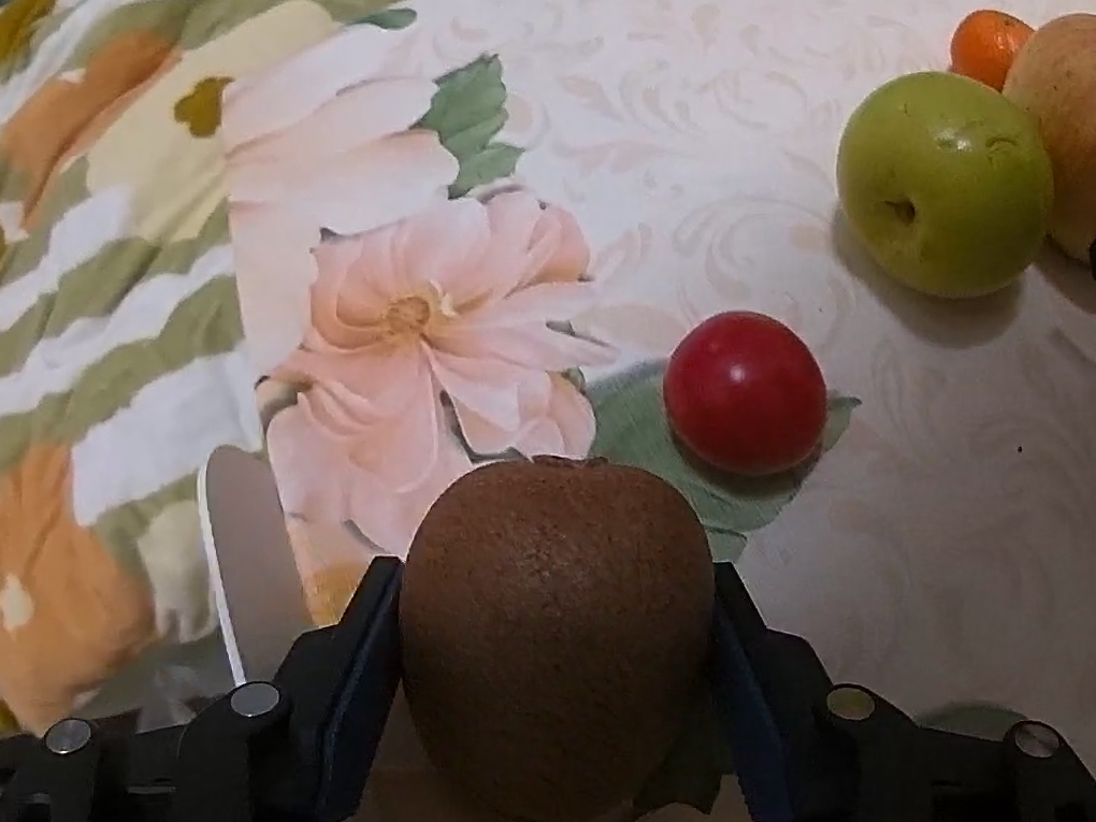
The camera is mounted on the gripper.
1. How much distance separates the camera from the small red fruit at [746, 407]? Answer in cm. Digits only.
11.7
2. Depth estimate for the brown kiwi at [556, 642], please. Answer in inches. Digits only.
3.5
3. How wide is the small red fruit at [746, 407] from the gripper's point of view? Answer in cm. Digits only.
3.3
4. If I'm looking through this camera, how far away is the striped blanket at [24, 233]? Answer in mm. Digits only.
527
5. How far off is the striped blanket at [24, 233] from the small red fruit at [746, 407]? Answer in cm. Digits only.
75.9
